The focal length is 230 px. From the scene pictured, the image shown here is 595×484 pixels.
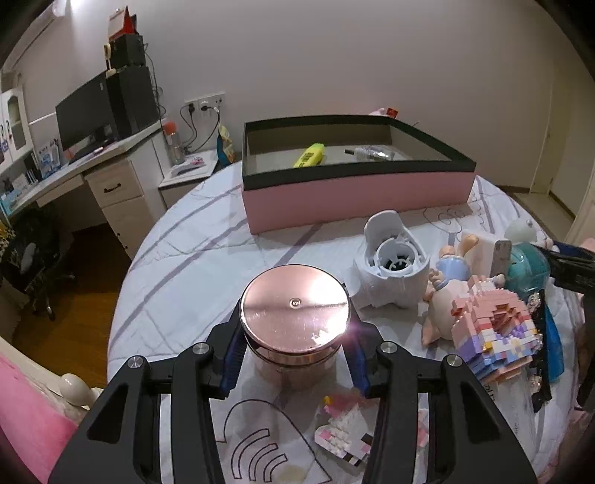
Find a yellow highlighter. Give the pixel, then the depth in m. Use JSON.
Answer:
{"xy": [309, 155], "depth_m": 0.302}

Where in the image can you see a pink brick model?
[494,331]

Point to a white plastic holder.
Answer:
(394, 266)

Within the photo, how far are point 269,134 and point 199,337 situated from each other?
0.336 m

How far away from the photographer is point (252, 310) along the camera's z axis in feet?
0.293

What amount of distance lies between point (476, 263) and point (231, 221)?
0.224 m

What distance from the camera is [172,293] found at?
0.524 ft

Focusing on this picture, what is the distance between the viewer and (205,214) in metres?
0.239

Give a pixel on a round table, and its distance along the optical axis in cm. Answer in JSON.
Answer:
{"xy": [193, 261], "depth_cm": 18.6}

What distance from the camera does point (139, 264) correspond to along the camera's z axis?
18.7 cm

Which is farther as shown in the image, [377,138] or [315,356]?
[377,138]

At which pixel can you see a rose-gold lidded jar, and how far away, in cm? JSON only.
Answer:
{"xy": [294, 309], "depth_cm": 8.9}

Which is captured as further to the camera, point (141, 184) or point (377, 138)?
point (141, 184)

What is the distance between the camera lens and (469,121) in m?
1.218

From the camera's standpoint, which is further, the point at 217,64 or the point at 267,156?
the point at 217,64

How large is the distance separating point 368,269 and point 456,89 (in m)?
1.883

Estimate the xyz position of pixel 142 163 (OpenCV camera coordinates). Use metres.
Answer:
(-0.680, -0.372, 0.836)

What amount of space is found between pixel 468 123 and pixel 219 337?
2111 mm

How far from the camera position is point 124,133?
79.7cm

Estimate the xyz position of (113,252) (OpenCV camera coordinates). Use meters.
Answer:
(-1.304, 0.053, 1.296)

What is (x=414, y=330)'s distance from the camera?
12.7 centimetres

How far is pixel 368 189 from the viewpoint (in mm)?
204
